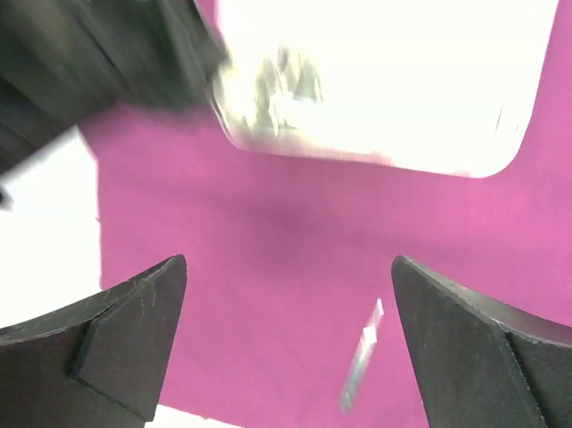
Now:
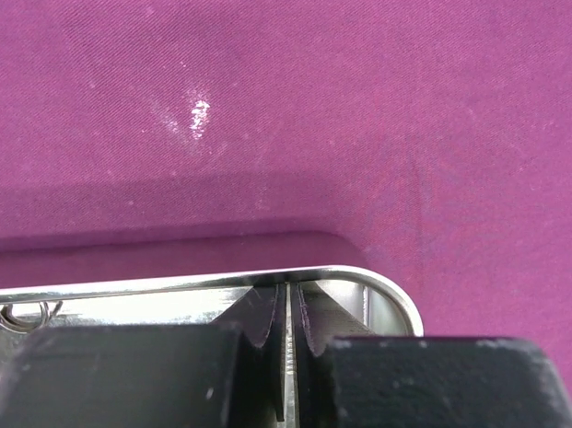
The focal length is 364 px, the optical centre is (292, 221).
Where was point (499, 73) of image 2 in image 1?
out of view
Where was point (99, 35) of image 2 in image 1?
out of view
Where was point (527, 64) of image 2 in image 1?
out of view
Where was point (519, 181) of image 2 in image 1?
out of view
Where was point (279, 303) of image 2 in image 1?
on the gripper
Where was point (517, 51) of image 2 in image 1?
out of view
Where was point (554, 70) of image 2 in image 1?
out of view
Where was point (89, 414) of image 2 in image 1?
on the gripper
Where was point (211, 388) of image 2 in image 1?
on the gripper
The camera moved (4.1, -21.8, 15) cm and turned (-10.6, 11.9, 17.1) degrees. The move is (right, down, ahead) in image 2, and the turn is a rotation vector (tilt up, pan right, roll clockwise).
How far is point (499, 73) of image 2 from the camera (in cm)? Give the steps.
Match in image 1: out of view, so can't triangulate
Depth by eye ≈ 12.6 cm
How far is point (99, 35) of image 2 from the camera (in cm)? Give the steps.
Match in image 1: out of view, so can't triangulate
Depth by eye ≈ 11.7 cm
